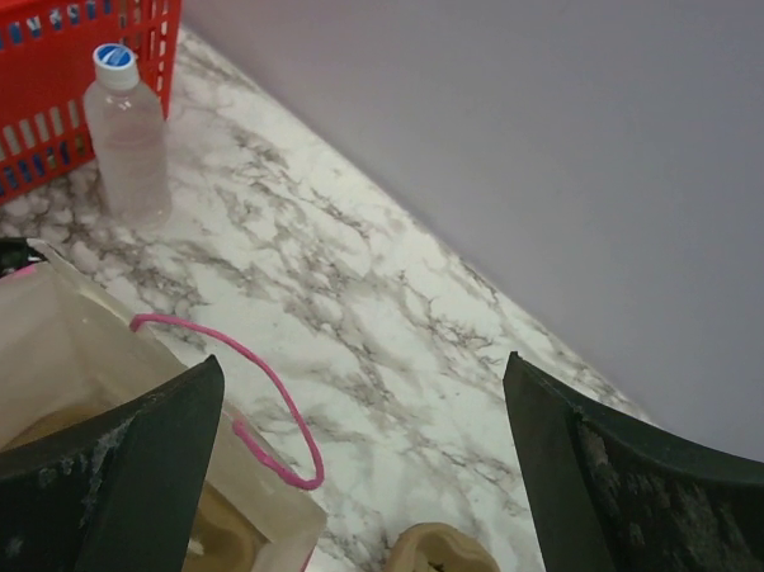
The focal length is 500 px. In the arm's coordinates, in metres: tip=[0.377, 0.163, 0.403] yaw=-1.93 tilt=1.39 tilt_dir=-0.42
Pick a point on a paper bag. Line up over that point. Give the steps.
Paper bag: pixel (47, 322)
Where the gripper would land: (250, 518)
Gap right in the picture ≈ -0.142 m
Gap up in the picture ≈ 0.077 m
Picture right, in the arm's axes = (cos(yaw), sin(yaw)) = (cos(-1.93), sin(-1.93)) = (-0.352, -0.936)
Picture up, in the arm's axes = (-sin(yaw), cos(yaw)) = (0.936, -0.352)
Move = gap right * picture right + gap up * picture up = -0.142 * (-0.352, -0.936) + 0.077 * (0.936, -0.352) = (0.122, 0.106) m
New position = tip + move = (0.377, 0.163) + (0.122, 0.106) = (0.499, 0.269) m
Distance to move = sqrt(0.122^2 + 0.106^2) = 0.162 m
Already lined up (within 0.02 m)? 0.162 >= 0.02, so no
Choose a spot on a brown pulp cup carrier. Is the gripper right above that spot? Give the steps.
Brown pulp cup carrier: pixel (437, 570)
Where the gripper would land: (250, 518)
Gap right in the picture ≈ 0.179 m
Gap up in the picture ≈ -0.044 m
Picture right, in the arm's axes = (cos(yaw), sin(yaw)) = (cos(-1.93), sin(-1.93)) = (-0.352, -0.936)
Picture up, in the arm's axes = (-sin(yaw), cos(yaw)) = (0.936, -0.352)
Move = gap right * picture right + gap up * picture up = 0.179 * (-0.352, -0.936) + (-0.044) * (0.936, -0.352) = (-0.104, -0.152) m
New position = tip + move = (0.377, 0.163) + (-0.104, -0.152) = (0.273, 0.011) m
Distance to move = sqrt((-0.104)^2 + (-0.152)^2) = 0.184 m
Lined up (within 0.02 m)? 0.184 >= 0.02, so no
